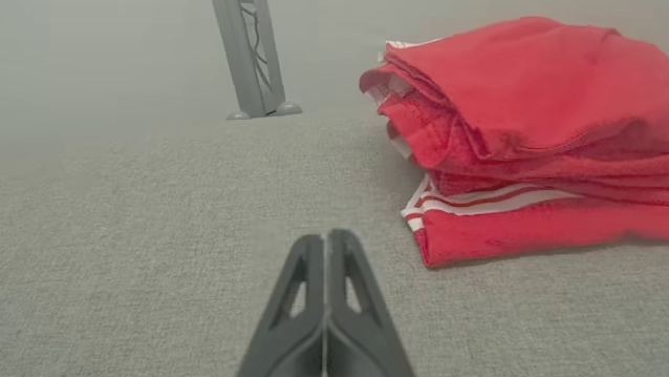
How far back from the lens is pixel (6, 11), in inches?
27.2 inches.
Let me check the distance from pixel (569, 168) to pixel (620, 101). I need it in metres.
0.047 metres.
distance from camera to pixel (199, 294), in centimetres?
26.3 centimetres.
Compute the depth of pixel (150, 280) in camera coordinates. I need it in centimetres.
27.4 centimetres.
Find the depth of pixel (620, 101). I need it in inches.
10.8 inches.
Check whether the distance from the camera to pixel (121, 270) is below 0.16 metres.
No.
